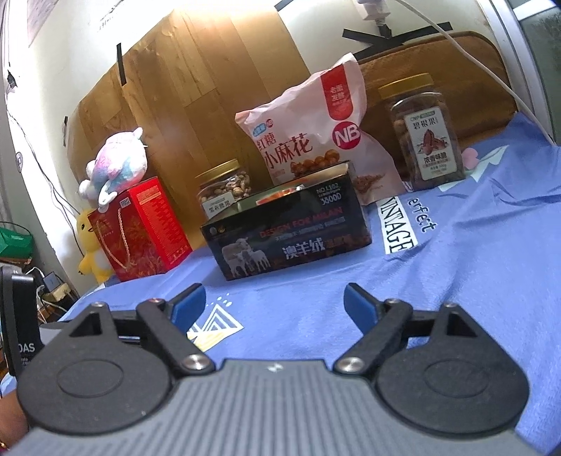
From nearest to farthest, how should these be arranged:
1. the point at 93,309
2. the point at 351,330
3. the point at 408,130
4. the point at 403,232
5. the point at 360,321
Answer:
1. the point at 93,309
2. the point at 360,321
3. the point at 351,330
4. the point at 403,232
5. the point at 408,130

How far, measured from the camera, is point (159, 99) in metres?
0.50

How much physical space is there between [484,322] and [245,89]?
0.50 m

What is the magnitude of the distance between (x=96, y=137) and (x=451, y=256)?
81.3 cm

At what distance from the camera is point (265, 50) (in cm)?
40.8

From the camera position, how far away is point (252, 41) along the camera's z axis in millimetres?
403

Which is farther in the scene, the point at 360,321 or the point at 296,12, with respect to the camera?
the point at 296,12

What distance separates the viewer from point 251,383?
0.05m

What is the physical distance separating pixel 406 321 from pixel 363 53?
0.46 meters

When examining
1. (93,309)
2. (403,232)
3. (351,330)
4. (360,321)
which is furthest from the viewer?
(403,232)

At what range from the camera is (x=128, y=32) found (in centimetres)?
44.7

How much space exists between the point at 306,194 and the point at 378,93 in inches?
9.87

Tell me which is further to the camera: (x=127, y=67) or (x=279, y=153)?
(x=127, y=67)

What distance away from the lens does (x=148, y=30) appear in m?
0.44

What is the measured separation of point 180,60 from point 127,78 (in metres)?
0.18

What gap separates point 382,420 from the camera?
0.04 metres

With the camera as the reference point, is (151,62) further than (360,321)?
Yes

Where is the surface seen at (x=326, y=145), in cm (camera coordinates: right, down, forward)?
(7.8, -12.2, 37.3)

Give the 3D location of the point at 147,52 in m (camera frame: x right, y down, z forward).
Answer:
(-0.296, -0.404, 0.454)

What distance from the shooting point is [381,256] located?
0.805 ft

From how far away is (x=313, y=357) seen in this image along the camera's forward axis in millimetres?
161

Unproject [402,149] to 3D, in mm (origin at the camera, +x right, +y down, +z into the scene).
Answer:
(187, -113, 337)

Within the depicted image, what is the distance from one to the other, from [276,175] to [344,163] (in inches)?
4.98
